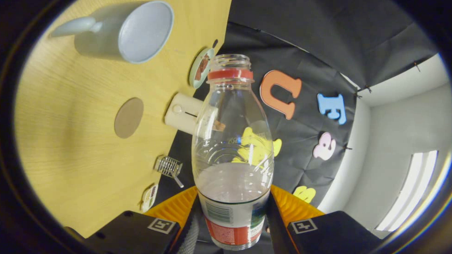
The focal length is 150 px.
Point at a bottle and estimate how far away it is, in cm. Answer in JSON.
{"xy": [232, 140], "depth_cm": 9.1}
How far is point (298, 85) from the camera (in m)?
0.99
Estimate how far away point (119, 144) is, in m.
0.24
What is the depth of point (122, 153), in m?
0.26
